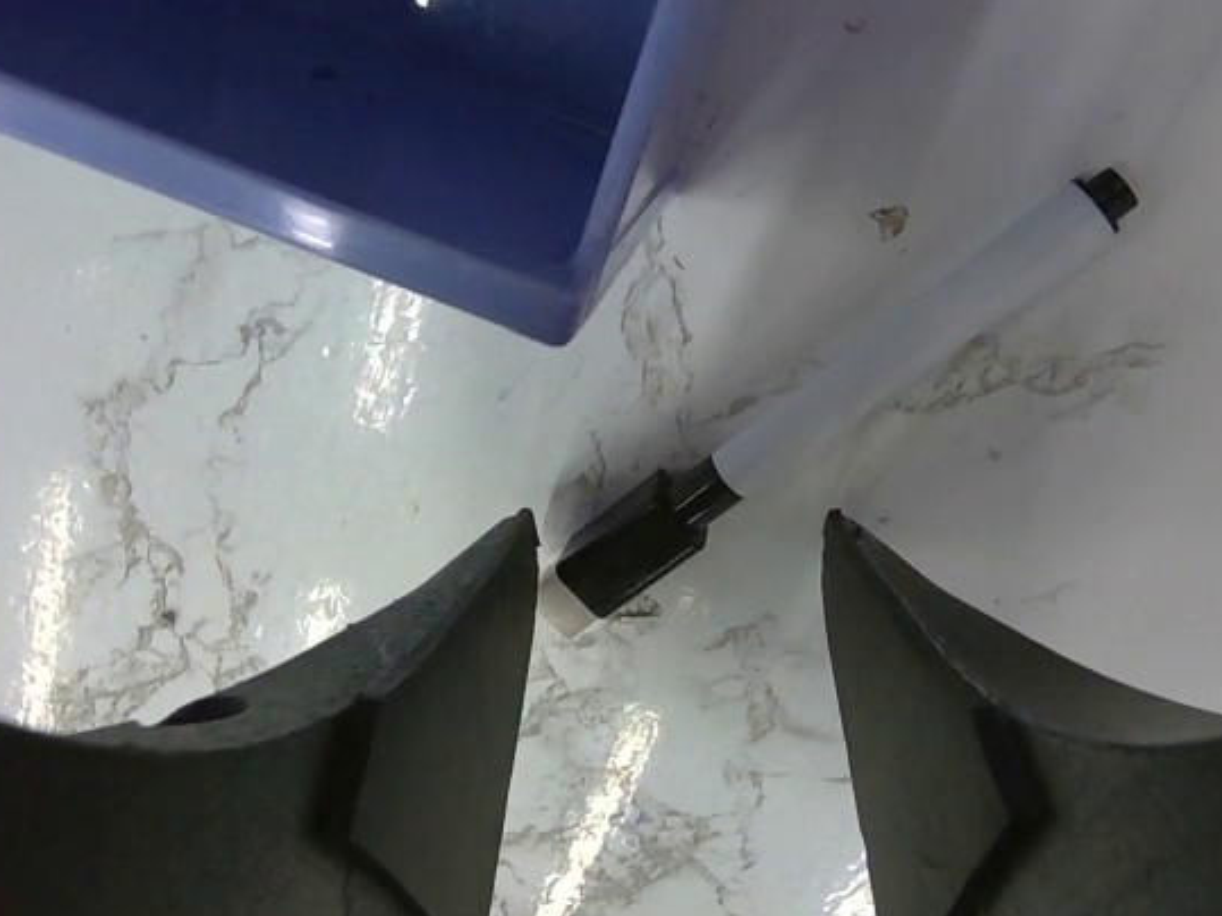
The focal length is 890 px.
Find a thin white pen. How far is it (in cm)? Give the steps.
Pixel: (876, 382)
Edge pixels: (569, 591), (1125, 180)
Apparent size = sqrt((1125 - 569)^2 + (591 - 180)^2) = 691 px
True size: about 10.7 cm
Depth = focal length * true size / apparent size = 890 * 10.7 / 691 = 13.8 cm
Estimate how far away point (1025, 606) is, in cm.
15.2
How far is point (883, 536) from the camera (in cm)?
15.1
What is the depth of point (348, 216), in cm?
6.3
